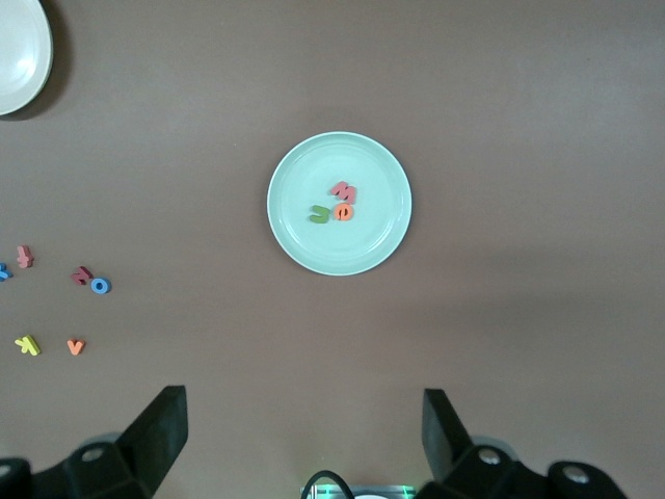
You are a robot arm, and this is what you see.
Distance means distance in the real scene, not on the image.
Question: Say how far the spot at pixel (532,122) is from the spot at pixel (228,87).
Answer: 42.1 cm

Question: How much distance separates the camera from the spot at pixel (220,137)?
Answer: 56.2 cm

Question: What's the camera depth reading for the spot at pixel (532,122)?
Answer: 55.0 cm

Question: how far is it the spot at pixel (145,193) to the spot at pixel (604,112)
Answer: 65.3 cm

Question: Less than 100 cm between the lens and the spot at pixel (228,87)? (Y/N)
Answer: Y

